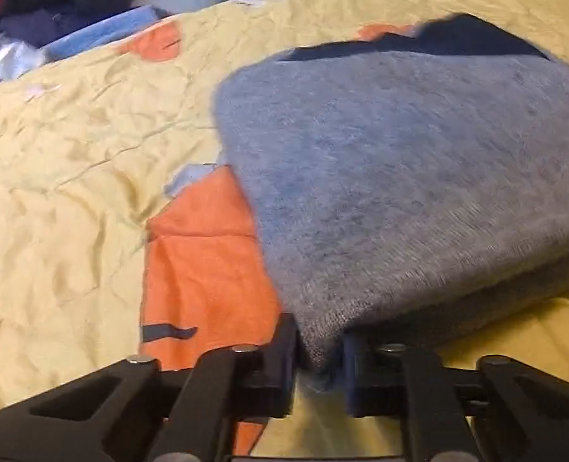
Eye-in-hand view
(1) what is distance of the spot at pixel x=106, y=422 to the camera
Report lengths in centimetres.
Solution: Roughly 7.1 centimetres.
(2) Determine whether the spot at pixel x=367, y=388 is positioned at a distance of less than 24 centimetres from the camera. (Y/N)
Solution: Y.
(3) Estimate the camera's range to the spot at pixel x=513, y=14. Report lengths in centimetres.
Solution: I'd estimate 38.7 centimetres.
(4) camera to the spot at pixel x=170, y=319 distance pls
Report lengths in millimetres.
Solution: Approximately 204 millimetres.
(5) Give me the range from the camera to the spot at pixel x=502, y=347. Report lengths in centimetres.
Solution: Approximately 14.7 centimetres.
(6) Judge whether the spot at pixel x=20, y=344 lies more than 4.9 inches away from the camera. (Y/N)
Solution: Y.
